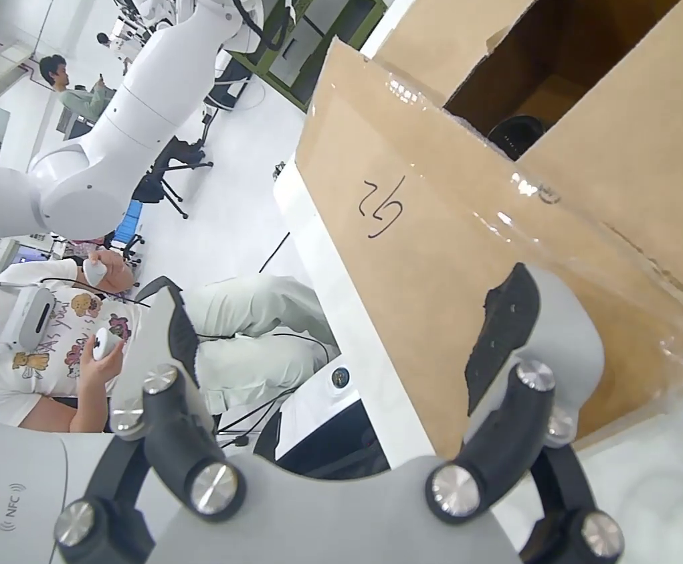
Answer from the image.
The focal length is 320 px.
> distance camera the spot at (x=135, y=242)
about 388.5 cm
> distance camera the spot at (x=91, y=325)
about 81.5 cm
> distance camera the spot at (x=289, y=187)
about 64.9 cm
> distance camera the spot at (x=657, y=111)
about 11.3 cm
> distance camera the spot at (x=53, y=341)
about 74.7 cm
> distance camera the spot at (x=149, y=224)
about 392.3 cm
